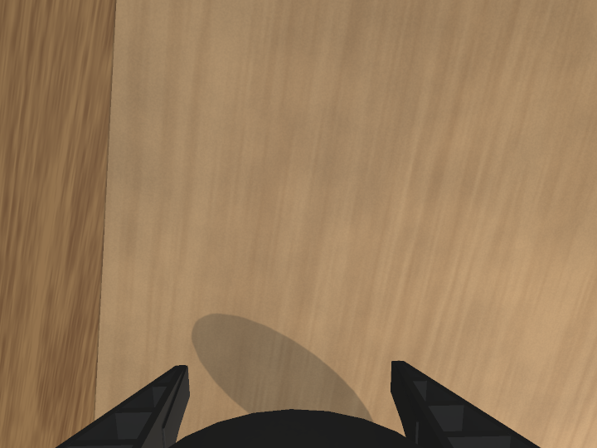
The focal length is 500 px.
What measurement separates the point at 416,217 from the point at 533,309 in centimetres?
7.1

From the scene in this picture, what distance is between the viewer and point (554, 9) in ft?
0.62

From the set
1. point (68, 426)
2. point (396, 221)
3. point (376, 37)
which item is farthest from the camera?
point (68, 426)

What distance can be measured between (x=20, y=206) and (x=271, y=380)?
0.13 m

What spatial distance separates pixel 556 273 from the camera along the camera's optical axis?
0.22 m

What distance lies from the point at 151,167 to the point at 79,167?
28mm

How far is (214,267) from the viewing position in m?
0.21

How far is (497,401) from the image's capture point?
23.8 cm

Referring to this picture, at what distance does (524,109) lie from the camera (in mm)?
200

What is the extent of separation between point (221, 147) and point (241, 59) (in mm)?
34

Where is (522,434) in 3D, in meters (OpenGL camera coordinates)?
(0.110, -0.103, -0.244)

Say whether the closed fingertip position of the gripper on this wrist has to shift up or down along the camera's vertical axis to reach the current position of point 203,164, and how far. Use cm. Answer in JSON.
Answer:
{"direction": "up", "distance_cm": 7.0}

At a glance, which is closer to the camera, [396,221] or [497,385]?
[396,221]

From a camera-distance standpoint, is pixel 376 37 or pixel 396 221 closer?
pixel 376 37

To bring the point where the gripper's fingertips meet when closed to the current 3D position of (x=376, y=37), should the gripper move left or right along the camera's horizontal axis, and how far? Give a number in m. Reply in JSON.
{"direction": "right", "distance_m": 0.032}

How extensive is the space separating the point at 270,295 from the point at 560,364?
141 millimetres

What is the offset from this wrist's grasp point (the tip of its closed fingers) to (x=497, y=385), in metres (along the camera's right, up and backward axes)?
(0.096, -0.030, -0.086)

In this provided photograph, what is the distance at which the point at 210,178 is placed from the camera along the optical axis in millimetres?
202

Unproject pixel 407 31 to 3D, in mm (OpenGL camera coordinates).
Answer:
(41, 73, -190)

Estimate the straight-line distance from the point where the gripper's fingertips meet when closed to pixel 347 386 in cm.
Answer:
9.1

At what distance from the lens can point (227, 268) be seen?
0.21m

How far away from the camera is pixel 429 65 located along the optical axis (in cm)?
19.4

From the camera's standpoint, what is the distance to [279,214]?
20.8 centimetres

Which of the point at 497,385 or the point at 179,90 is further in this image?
the point at 497,385

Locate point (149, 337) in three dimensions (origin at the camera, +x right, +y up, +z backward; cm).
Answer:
(-6.6, -5.0, -22.0)

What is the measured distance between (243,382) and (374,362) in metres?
0.06

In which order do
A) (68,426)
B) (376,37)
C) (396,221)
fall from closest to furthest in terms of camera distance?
(376,37) < (396,221) < (68,426)
